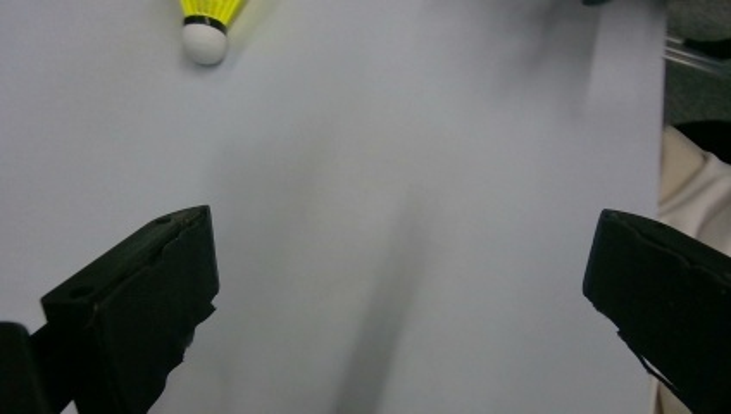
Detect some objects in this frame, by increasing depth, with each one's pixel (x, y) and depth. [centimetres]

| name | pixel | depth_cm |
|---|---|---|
| yellow shuttlecock | [207, 23] | 23.0 |
| beige cloth | [695, 185] | 28.1 |

